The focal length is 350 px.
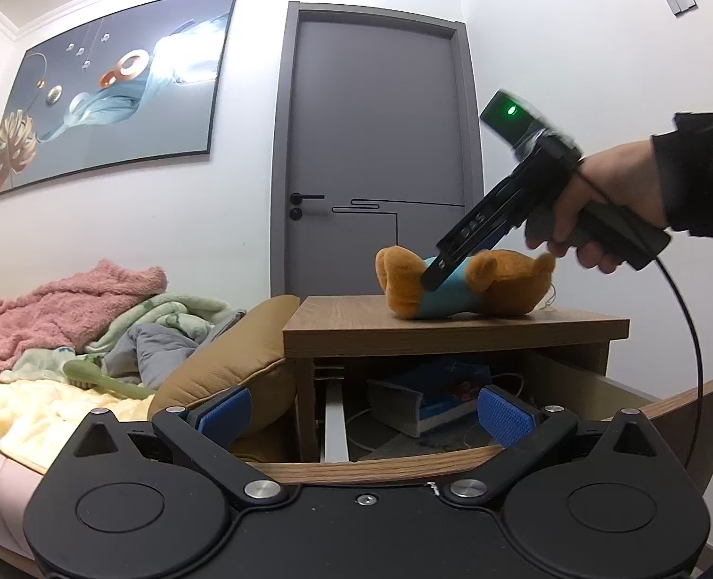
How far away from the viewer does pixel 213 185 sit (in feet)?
4.34

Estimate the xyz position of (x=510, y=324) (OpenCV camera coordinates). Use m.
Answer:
(0.151, 0.034, 0.323)

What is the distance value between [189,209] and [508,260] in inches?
51.99

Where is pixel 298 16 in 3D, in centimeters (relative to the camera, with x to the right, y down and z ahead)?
(-29.3, -131.5, 130.3)

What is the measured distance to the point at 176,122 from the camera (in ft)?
4.10

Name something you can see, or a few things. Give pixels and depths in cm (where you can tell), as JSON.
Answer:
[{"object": "grey door", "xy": [377, 150], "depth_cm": 147.4}, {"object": "plush bear", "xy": [500, 287]}, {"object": "black cable", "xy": [699, 364]}, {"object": "blue book", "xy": [434, 395], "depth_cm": 38.9}, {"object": "wooden tabletop", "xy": [344, 315]}, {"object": "dark sleeve", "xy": [707, 169]}]

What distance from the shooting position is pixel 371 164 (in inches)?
57.98

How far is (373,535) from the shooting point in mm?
51

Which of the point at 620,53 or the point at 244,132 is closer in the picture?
the point at 620,53

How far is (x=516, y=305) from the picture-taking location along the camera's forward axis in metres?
0.36

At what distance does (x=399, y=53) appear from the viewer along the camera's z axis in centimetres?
145.4

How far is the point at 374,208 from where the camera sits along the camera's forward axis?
4.879 feet

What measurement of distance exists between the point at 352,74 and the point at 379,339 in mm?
1535

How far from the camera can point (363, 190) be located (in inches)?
58.05

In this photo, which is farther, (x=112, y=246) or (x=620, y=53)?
(x=112, y=246)

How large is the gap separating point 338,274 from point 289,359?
1.18m

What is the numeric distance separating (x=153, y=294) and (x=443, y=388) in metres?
0.83
